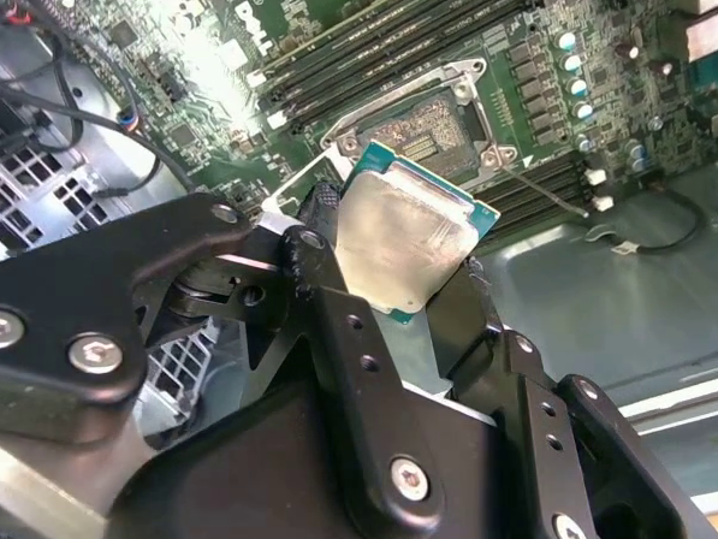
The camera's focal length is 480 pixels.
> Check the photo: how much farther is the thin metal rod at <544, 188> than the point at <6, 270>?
23.4cm.
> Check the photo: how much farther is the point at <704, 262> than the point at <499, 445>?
15.5cm.
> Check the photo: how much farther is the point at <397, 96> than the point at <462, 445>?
18.6cm.
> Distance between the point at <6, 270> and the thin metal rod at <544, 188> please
29.0cm.
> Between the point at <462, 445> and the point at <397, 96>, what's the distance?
22.5cm.
